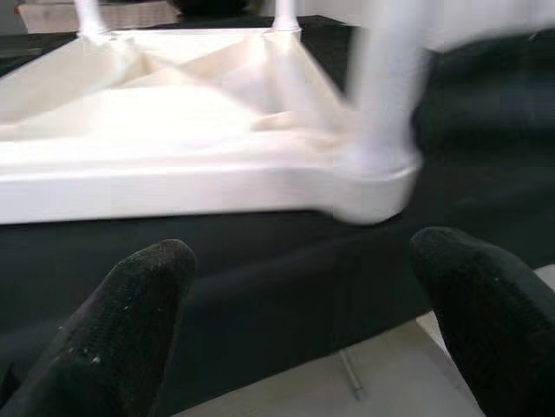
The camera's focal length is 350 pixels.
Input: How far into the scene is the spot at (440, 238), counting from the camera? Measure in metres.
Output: About 0.092 metres.
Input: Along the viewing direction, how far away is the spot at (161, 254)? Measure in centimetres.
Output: About 8.5 centimetres.
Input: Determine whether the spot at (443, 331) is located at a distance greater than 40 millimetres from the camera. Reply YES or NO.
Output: YES.
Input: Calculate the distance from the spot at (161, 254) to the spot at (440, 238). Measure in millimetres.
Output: About 72 millimetres.
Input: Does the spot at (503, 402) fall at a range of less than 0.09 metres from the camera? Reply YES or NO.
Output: YES.
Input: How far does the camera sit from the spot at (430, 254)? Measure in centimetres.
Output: About 9.2 centimetres.
